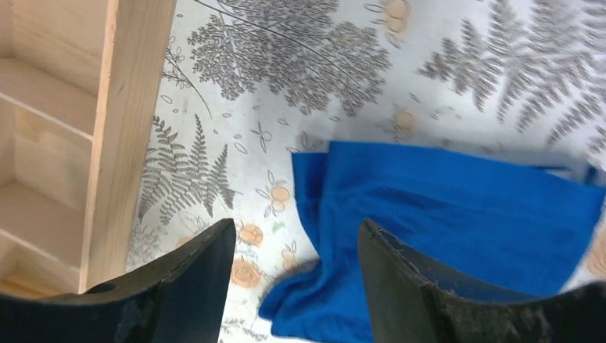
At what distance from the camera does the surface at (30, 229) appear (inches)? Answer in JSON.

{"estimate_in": 9.8}

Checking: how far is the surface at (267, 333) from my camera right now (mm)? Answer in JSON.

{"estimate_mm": 291}

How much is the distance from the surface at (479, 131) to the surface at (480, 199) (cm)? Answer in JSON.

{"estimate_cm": 3.8}

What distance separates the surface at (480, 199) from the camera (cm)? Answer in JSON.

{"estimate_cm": 18.8}

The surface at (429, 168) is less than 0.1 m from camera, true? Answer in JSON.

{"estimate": false}

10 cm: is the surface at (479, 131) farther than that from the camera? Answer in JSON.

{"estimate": true}

